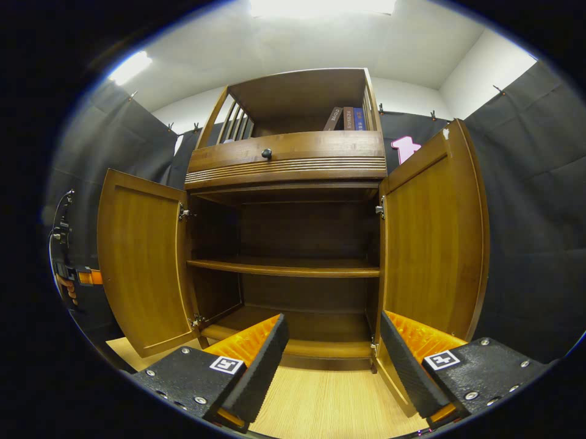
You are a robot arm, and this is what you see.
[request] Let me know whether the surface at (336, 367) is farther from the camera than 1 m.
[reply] no
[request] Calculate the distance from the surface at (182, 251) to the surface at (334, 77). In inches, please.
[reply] 34.5 in
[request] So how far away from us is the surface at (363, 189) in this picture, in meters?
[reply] 0.472 m
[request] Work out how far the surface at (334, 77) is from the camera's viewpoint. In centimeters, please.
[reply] 56.3 cm
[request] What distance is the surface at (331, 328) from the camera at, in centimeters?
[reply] 59.9 cm
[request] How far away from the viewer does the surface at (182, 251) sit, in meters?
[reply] 0.502 m
